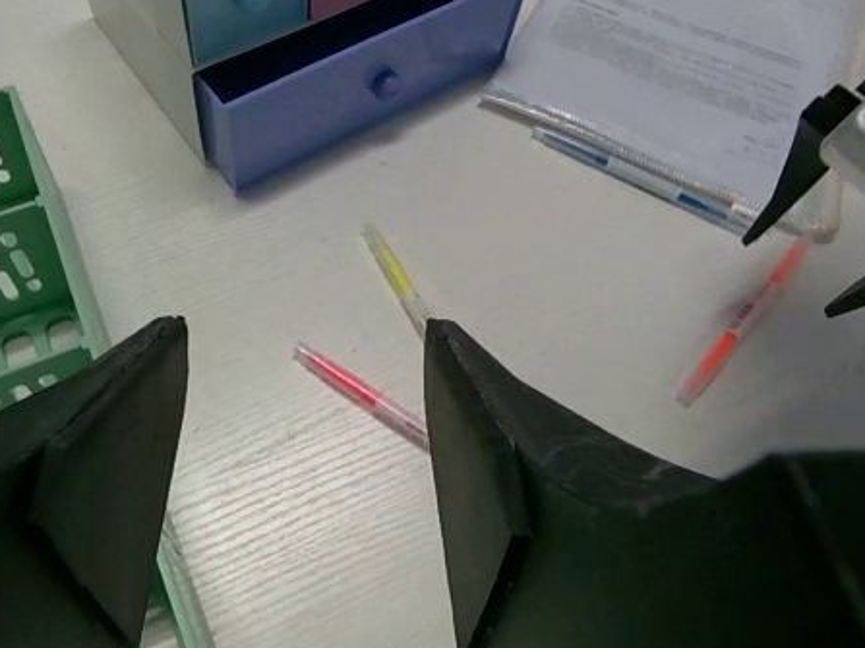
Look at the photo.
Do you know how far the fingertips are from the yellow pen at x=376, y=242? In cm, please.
approximately 30.4 cm
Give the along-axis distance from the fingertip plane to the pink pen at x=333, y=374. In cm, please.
approximately 12.4 cm
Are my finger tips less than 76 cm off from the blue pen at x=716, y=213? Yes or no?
yes
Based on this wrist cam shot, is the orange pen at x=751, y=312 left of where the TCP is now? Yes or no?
no
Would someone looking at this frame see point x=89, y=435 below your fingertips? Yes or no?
yes
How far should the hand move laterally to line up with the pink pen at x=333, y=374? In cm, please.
0.7 cm right
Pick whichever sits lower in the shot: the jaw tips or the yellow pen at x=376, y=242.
the jaw tips
